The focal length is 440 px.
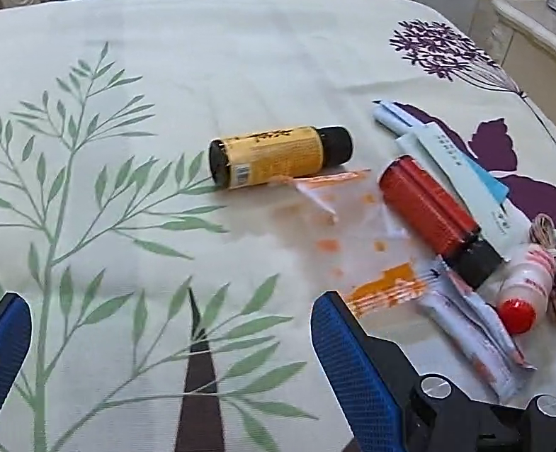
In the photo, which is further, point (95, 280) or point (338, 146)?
point (338, 146)

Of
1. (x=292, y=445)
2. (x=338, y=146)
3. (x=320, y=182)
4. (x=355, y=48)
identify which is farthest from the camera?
(x=355, y=48)

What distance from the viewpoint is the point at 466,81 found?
306mm

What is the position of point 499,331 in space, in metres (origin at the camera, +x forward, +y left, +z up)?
(0.167, -0.097, -0.046)

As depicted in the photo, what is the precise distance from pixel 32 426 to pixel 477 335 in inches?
6.87

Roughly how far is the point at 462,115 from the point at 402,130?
0.07 metres

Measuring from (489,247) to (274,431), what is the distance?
4.77 inches

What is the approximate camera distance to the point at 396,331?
172 mm

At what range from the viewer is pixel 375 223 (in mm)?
192

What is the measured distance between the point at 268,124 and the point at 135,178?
0.273 ft

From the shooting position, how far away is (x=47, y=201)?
0.601 ft

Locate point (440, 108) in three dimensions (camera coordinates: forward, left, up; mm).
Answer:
(279, -114, 76)

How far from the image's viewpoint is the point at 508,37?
883 millimetres

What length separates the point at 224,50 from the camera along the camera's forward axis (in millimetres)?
288

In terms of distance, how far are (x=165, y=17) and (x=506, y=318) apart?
313mm

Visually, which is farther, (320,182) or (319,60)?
(319,60)

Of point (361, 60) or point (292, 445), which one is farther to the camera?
point (361, 60)

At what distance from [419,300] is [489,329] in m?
0.04

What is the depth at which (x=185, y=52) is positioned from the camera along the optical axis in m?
0.28

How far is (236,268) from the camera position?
17.9 cm

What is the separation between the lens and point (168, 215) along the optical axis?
191 mm

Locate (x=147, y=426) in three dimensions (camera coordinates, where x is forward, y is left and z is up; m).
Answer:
(0.133, 0.041, -0.069)

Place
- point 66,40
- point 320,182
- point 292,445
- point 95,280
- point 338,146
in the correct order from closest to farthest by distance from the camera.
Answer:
1. point 292,445
2. point 95,280
3. point 320,182
4. point 338,146
5. point 66,40
